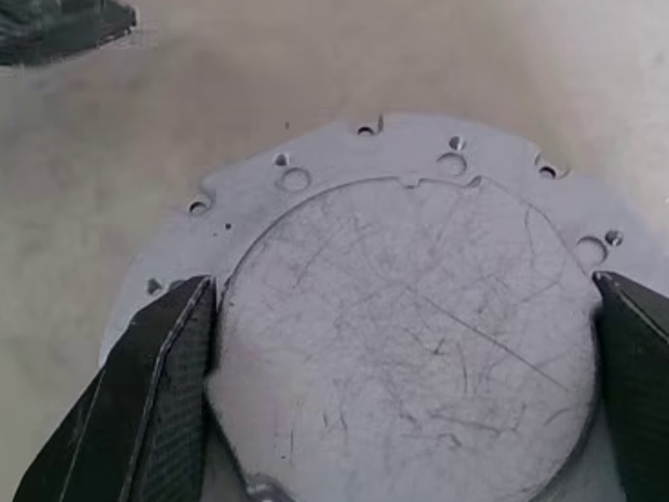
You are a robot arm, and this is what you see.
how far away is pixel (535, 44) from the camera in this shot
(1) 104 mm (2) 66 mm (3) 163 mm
3
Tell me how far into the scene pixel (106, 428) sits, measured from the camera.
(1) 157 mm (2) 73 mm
2
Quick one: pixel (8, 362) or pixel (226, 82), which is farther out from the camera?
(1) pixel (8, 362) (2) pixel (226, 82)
2
